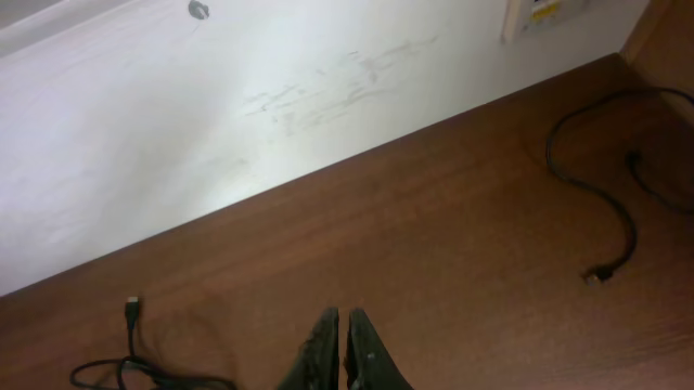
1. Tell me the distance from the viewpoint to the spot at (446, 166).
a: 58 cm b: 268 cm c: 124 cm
a
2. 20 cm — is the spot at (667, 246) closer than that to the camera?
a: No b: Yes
a
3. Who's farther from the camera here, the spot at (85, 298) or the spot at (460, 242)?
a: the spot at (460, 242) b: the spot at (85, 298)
b
